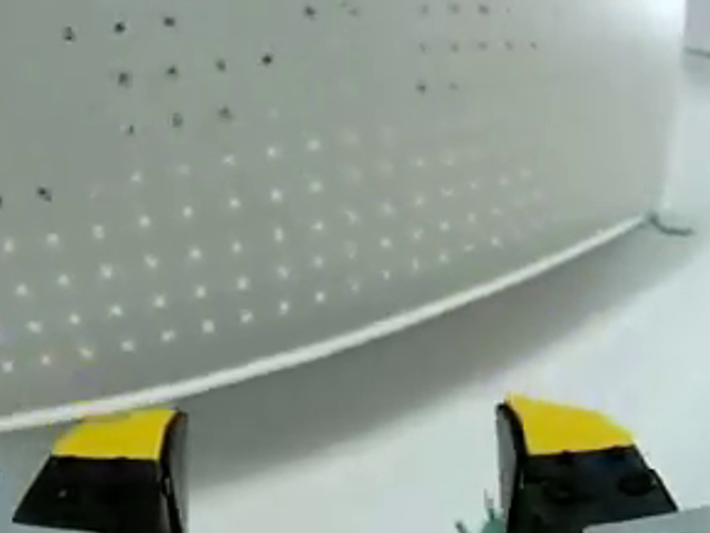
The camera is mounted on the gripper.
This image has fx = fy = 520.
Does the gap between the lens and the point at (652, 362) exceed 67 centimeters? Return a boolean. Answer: False
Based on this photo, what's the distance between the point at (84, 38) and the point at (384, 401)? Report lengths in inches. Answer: Roughly 10.6 inches in a straight line.
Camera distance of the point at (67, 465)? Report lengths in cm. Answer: Approximately 8.1 centimeters.
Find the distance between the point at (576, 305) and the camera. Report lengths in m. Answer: The depth is 0.408 meters.
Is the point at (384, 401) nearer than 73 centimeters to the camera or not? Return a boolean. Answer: True
